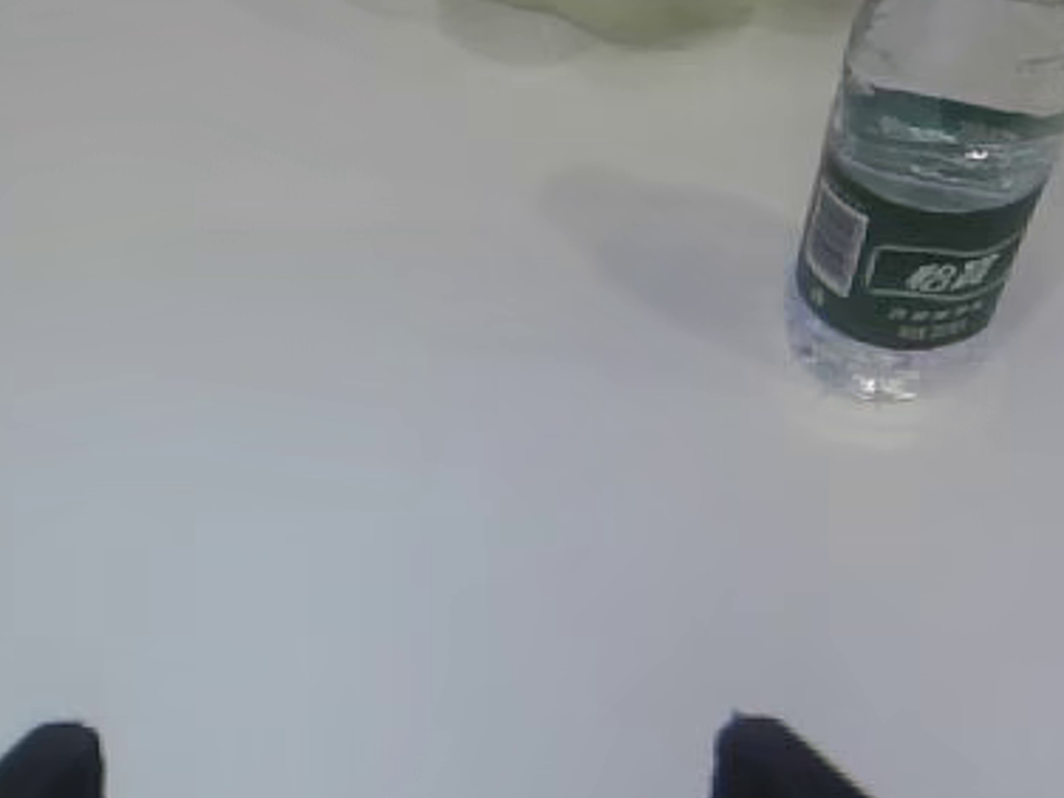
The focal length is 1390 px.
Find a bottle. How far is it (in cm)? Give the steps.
Location: (972, 46)
Opposite edges: (844, 64), (1059, 135)
Apparent size = √((1059 − 844)² + (135 − 64)²) = 226 px
True size ≈ 5.5 cm
Depth = focal length × true size ÷ apparent size = 1390 × 5.5 ÷ 226 = 33.8 cm
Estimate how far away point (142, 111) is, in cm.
52.4
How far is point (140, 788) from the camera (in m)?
0.358
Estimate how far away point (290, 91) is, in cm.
52.6
